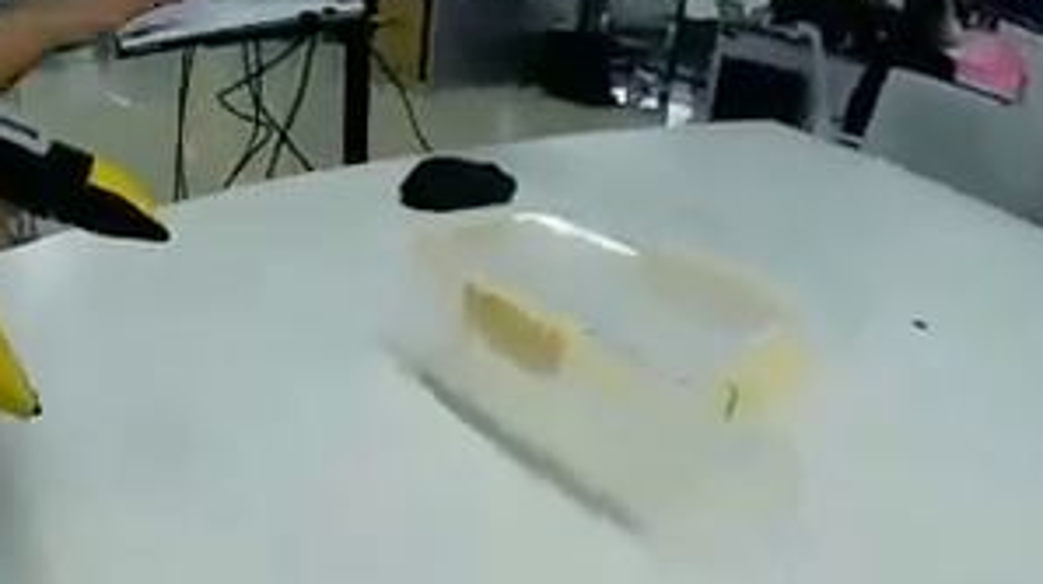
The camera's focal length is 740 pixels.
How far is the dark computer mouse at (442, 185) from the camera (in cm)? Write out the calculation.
Actual size ≈ 10.1 cm
Edges: (400, 185), (516, 185)
Apparent size = 516 - 400 = 116 px
Distance from the camera = focal length × actual size / apparent size = 740 × 10.1 / 116 = 64.4 cm
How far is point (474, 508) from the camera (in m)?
0.303
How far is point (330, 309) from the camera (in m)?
0.436
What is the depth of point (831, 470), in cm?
35.1
